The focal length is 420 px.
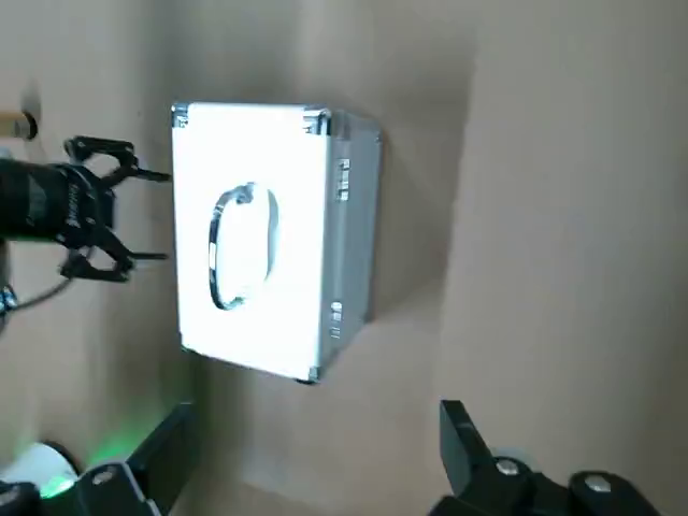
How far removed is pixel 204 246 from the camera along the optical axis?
0.390 metres

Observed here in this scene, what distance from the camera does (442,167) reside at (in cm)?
45.3

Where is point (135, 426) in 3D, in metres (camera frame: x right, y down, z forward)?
(-0.368, 0.292, 0.725)

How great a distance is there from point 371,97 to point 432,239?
173mm

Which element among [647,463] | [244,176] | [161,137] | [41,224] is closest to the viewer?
[244,176]

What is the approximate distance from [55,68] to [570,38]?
679mm

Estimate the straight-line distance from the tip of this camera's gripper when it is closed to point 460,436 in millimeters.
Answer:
59

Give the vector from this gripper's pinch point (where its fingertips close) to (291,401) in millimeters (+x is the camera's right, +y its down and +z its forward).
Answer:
(-69, 149, 442)

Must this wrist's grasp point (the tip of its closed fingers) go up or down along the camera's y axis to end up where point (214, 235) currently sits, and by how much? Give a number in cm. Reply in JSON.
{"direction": "up", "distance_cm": 7.4}

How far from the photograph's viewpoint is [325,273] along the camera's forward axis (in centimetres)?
36.9

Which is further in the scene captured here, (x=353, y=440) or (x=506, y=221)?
(x=353, y=440)

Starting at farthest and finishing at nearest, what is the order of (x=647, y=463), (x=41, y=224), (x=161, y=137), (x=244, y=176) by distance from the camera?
(x=161, y=137) → (x=647, y=463) → (x=41, y=224) → (x=244, y=176)

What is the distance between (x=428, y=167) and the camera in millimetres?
459

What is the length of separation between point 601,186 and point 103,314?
731 mm

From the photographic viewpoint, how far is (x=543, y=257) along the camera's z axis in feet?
1.439

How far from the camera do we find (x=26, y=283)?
739 mm

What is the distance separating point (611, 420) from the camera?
1.484 feet

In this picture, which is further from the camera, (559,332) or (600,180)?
(559,332)

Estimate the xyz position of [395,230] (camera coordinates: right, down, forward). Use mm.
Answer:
(58, -34, 488)

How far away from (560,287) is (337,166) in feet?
0.896

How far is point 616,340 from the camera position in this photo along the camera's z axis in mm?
432

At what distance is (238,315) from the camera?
1.309ft

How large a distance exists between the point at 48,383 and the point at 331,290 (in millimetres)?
705

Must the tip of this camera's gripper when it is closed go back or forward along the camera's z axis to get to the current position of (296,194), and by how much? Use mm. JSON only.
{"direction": "forward", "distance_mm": 194}

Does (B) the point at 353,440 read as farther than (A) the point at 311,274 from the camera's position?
Yes

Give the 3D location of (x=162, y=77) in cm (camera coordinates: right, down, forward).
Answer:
(-24.3, -24.2, 54.9)

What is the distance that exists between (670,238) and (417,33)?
0.321 meters
